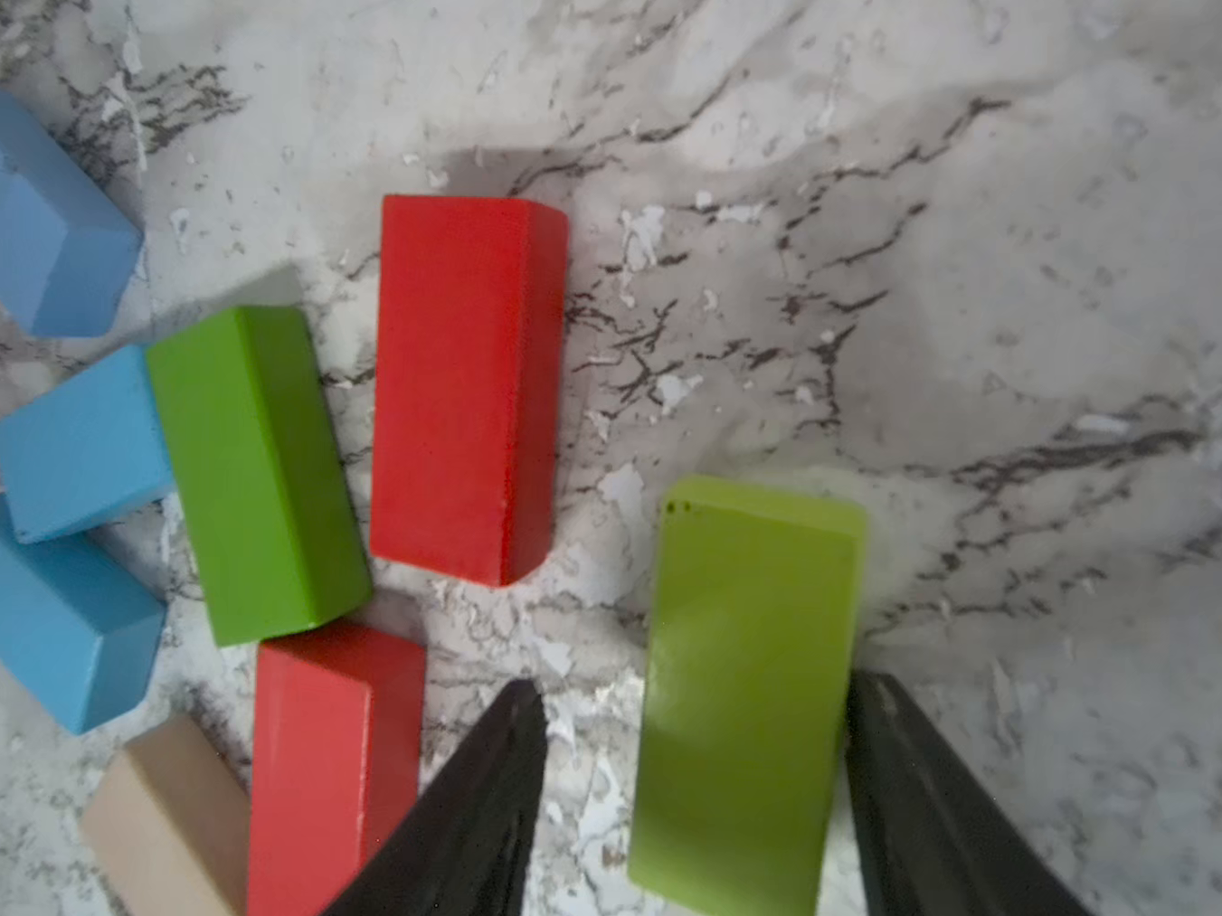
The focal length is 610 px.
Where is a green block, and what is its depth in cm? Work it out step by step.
Pixel: (759, 551)
Edge pixels: (645, 689), (843, 711)
Span in the image = √((843 − 645)² + (711 − 689)²) = 199 px
Physical span ≈ 2.8 cm
Depth = focal length × physical span ÷ span in the image = 610 × 2.8 ÷ 199 = 8.6 cm
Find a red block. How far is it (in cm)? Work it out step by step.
Pixel: (475, 257)
Edge pixels: (376, 387), (557, 394)
Span in the image = √((557 − 376)² + (394 − 387)²) = 181 px
Physical span ≈ 3.2 cm
Depth = focal length × physical span ÷ span in the image = 610 × 3.2 ÷ 181 = 10.8 cm
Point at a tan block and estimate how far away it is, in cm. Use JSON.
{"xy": [167, 811], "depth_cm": 13.4}
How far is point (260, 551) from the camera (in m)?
0.12
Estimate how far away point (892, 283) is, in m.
0.09
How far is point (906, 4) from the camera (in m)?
0.09
